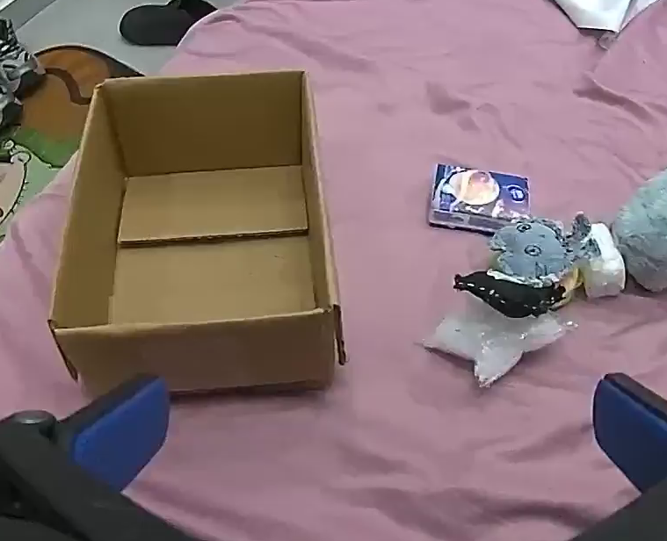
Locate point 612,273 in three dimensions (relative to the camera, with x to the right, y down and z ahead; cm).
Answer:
(17.3, 0.4, 38.1)

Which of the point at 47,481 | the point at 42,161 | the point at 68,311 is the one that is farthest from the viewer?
the point at 42,161

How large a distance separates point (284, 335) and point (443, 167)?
207mm

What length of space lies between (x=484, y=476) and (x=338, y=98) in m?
0.323

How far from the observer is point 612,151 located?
1.615 feet

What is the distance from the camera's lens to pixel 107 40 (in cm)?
128.6

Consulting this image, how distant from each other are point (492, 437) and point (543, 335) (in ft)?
0.216

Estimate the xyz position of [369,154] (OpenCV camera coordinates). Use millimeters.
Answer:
(27, -88, 491)

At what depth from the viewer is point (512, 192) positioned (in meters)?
0.446

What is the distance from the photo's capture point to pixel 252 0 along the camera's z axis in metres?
0.606

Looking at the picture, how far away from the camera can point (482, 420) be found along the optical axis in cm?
36.4

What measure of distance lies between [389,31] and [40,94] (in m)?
0.874

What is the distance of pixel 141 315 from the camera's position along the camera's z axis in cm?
40.6

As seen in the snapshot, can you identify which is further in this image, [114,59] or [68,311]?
[114,59]

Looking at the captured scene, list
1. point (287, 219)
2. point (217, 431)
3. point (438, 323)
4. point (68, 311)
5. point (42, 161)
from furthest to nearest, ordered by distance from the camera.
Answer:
point (42, 161) → point (287, 219) → point (438, 323) → point (217, 431) → point (68, 311)

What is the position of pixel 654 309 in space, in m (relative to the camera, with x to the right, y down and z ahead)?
(0.211, 0.029, 0.396)

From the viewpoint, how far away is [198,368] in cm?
33.8

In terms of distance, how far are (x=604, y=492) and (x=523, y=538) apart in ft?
0.173

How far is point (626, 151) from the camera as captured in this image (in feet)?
1.620

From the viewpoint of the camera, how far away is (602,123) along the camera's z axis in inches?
20.21

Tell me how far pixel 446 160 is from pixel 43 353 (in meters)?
0.320

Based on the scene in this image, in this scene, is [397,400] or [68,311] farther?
[397,400]
